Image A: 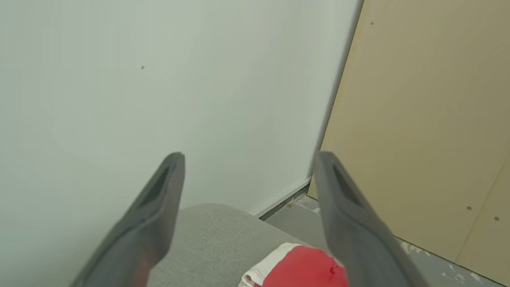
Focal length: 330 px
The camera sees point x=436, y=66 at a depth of one thousand forty-six millimetres.
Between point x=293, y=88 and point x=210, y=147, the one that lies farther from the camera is point x=293, y=88.
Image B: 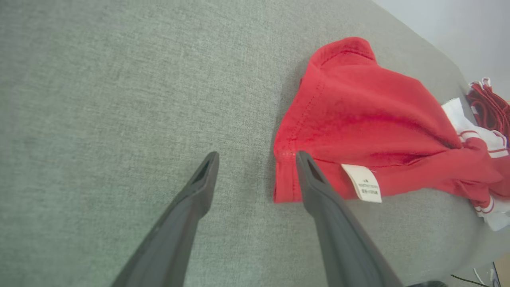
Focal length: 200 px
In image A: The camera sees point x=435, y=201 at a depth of one thousand one hundred fourteen millimetres.
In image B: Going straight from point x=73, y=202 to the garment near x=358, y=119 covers two hundred seven millimetres.
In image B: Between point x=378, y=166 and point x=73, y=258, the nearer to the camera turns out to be point x=73, y=258.
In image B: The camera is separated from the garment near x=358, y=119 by one hundred sixty-nine millimetres.
